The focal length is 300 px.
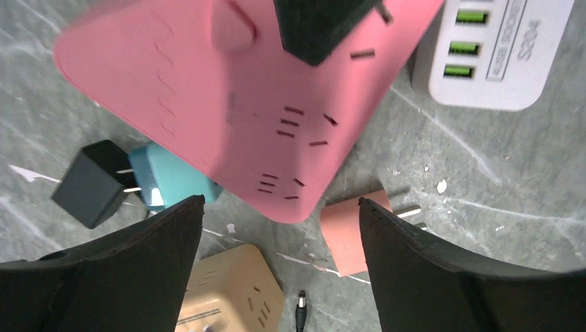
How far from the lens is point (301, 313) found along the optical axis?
0.22 metres

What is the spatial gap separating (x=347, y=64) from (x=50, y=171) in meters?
0.24

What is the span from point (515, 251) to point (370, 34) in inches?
7.08

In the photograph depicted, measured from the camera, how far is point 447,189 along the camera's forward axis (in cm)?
18.2

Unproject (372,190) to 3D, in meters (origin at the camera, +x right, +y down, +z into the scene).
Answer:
(0.051, 0.014, 0.189)

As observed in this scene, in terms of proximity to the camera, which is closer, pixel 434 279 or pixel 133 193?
pixel 434 279

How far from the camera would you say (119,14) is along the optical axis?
9.2 cm

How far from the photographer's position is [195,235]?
14.0 centimetres

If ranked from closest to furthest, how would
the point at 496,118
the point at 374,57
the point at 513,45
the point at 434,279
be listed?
the point at 434,279, the point at 374,57, the point at 513,45, the point at 496,118

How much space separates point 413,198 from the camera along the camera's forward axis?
187 mm

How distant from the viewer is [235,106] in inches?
4.43

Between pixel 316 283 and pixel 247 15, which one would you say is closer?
pixel 247 15

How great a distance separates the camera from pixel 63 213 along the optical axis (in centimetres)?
23.3

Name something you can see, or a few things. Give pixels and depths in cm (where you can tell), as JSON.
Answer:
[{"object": "blue-green plug", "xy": [173, 176], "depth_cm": 17.4}, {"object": "pink power strip", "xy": [206, 83], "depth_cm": 10.6}, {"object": "black plug", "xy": [92, 184], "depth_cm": 18.7}, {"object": "tan power strip", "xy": [228, 290], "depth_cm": 16.7}, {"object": "thin black cable", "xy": [300, 318]}, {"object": "dull pink plug", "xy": [346, 238], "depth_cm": 17.1}]

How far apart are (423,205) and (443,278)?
129 millimetres

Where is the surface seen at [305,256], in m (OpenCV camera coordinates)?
(0.009, 0.063, 0.213)

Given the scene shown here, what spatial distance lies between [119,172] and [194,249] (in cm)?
8.6

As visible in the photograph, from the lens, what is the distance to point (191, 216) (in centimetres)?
13.4
